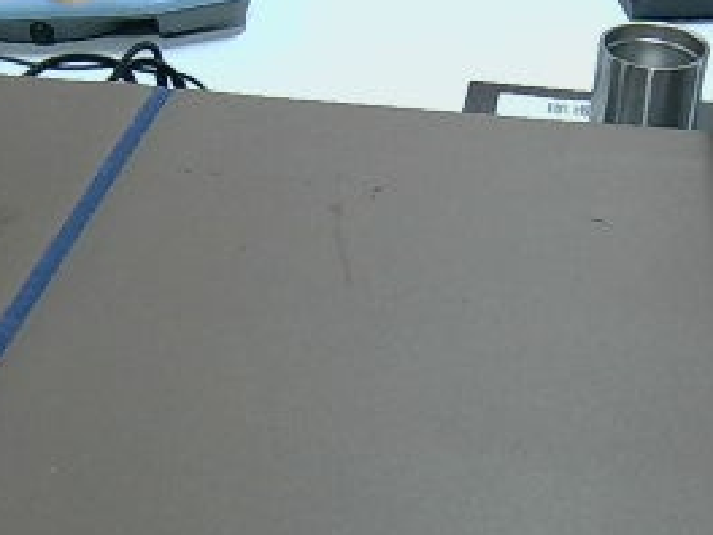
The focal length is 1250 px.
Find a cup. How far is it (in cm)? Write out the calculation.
Location: (649, 71)
Opposite edges: (595, 69), (700, 81)
Size in pixels = √((700 − 595)² + (81 − 69)²) = 106 px
True size ≈ 5.3 cm
Depth = focal length × true size ÷ size in pixels = 1250 × 5.3 ÷ 106 = 62.5 cm
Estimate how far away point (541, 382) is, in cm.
46.5
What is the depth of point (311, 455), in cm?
43.3
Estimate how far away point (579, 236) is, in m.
0.54
